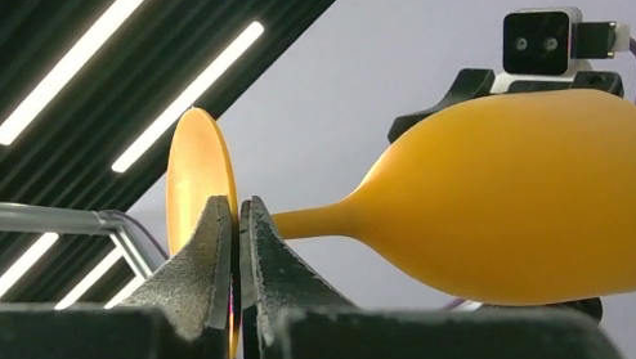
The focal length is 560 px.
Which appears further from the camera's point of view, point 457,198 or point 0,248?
point 0,248

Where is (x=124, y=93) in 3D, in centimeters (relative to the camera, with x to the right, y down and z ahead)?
(-94.6, -42.0, 260.0)

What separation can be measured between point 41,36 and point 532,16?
2.053m

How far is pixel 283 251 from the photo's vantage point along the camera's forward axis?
0.103m

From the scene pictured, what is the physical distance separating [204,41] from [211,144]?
8.935 feet

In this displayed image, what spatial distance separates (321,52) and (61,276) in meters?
3.271

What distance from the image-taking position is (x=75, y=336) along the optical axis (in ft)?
0.106

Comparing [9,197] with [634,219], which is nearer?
[634,219]

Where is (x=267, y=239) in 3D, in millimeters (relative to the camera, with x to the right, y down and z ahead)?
(-10, 12, 109)

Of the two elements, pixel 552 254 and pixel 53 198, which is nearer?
pixel 552 254

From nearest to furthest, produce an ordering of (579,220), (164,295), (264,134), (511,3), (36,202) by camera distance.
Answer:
1. (164,295)
2. (579,220)
3. (511,3)
4. (264,134)
5. (36,202)

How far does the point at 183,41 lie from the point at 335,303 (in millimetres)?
2718

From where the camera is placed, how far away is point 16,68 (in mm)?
2011

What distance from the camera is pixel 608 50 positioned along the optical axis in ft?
1.205

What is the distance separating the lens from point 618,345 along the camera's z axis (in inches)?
33.45

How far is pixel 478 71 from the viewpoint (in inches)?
14.54

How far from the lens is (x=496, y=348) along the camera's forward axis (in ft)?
0.115

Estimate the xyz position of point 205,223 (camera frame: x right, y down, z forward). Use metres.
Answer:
(-0.024, 0.009, 0.117)

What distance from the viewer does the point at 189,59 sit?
2.767 metres

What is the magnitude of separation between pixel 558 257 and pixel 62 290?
411.6 centimetres

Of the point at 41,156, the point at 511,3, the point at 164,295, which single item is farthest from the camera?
the point at 41,156

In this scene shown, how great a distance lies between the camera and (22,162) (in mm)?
2448

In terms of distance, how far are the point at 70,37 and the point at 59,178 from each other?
3.050 feet
